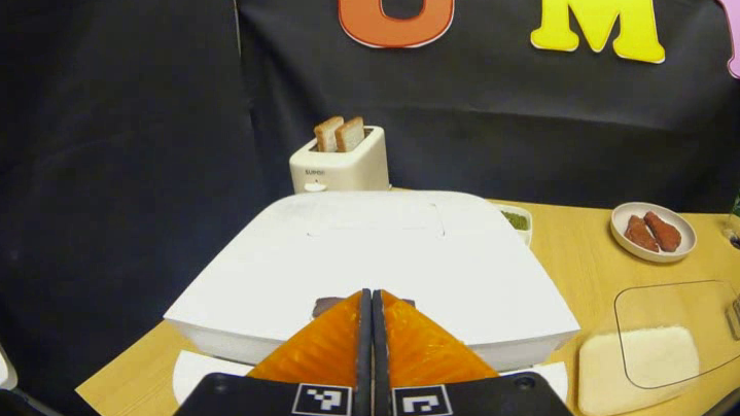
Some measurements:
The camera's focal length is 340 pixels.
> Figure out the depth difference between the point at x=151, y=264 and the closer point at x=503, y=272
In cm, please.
Roughly 49.2 centimetres.
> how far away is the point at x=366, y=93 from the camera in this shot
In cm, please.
Maybe 68.4 centimetres.
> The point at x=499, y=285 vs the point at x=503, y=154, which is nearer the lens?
The nearer one is the point at x=499, y=285.
